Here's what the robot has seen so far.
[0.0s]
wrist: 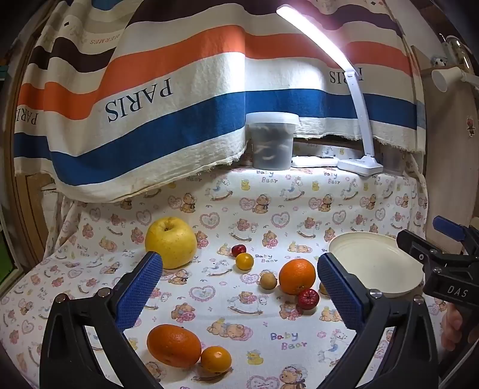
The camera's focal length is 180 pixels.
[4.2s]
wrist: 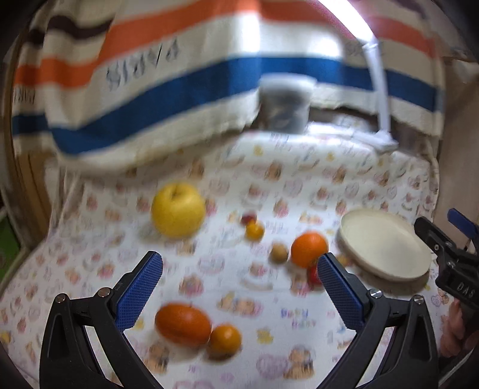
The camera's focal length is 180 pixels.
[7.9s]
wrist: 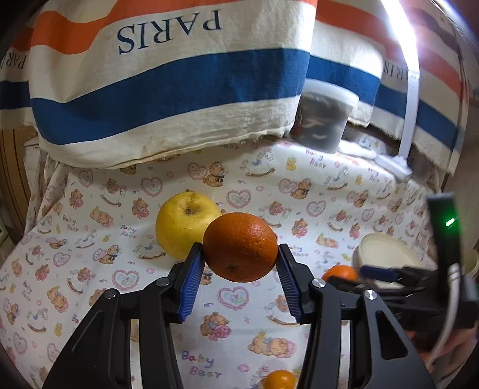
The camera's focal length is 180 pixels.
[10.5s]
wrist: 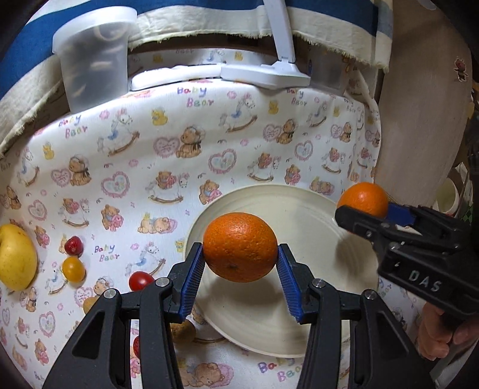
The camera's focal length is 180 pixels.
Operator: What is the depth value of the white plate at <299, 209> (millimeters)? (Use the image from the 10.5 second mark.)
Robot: Roughly 225 mm.
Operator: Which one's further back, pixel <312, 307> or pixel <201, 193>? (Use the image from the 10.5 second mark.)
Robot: Pixel <201, 193>, by depth.
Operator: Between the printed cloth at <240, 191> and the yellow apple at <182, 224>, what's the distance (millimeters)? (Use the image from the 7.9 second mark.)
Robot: About 105 mm apart.
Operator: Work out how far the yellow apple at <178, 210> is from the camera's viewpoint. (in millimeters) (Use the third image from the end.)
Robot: It's about 245 mm away.
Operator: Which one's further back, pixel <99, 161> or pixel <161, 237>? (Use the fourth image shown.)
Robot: Pixel <161, 237>, I'd say.
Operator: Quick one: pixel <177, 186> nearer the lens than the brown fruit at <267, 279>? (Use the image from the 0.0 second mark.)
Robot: no
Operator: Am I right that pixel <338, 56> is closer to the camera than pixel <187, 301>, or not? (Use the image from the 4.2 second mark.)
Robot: no
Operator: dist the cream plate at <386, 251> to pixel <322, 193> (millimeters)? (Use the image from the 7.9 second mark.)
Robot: Straight line: 207 mm.
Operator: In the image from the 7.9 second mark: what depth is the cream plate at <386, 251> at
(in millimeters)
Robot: Somewhere near 277 mm.
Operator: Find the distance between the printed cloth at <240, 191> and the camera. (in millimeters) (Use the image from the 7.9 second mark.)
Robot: 267 mm, roughly.
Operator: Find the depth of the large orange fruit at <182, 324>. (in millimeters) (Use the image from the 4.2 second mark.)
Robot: About 115 mm from the camera.
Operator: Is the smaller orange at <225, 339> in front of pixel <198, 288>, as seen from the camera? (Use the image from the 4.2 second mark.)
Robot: yes
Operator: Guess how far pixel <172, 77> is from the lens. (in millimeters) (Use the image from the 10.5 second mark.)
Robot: 173 mm or so.
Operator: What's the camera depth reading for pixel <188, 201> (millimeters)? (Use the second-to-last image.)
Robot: 215 mm, roughly.
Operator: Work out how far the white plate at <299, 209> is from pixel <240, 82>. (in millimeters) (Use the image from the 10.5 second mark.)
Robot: Somewhere around 172 mm.
